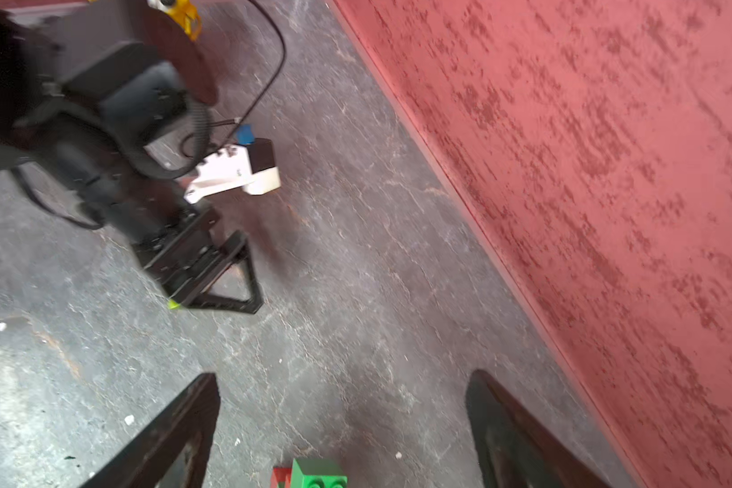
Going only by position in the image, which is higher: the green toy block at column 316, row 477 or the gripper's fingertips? The gripper's fingertips.
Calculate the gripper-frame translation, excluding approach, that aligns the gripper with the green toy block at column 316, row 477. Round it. Left 2cm, then down 15cm.
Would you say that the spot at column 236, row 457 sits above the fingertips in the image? No.
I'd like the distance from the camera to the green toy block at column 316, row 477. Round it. ~20cm.
